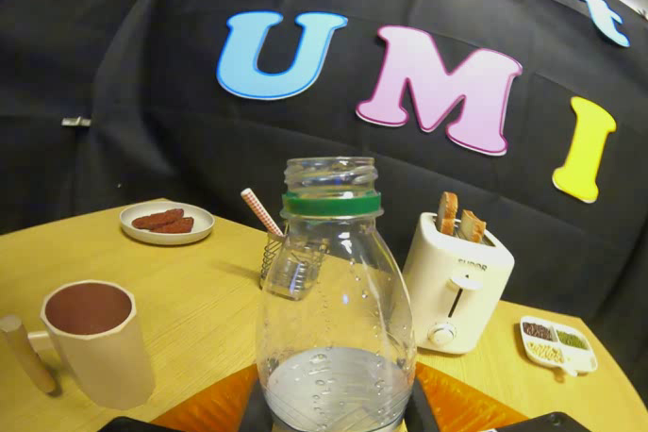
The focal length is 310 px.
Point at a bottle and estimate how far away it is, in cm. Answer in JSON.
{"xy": [334, 324], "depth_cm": 9.7}
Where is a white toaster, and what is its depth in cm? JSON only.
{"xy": [456, 270], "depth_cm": 32.7}
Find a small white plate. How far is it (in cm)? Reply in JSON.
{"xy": [191, 237], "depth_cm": 56.3}
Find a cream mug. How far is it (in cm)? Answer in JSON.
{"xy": [91, 309], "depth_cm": 19.5}
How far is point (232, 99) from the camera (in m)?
0.681
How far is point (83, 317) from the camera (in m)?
0.188
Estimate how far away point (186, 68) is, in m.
0.671
